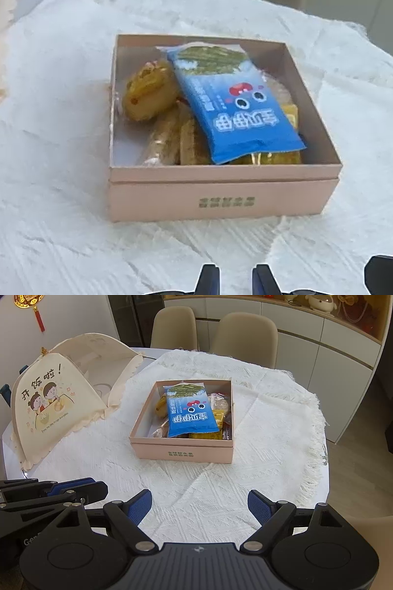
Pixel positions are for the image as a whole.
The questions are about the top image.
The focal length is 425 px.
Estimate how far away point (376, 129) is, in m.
0.498
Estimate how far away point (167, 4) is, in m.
0.612
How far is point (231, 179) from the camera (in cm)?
33.9
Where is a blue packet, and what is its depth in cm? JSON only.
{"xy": [232, 107], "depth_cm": 35.8}
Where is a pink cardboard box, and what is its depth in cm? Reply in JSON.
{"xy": [221, 198], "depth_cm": 35.2}
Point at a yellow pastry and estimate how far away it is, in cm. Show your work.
Pixel: (146, 89)
Edge pixels: (122, 105), (174, 78)
Size in the image = √((174 - 122)² + (105 - 78)²) = 59 px
Actual size ≈ 5.8 cm
Depth = focal length · actual size / size in the image = 425 · 5.8 / 59 = 41.8 cm
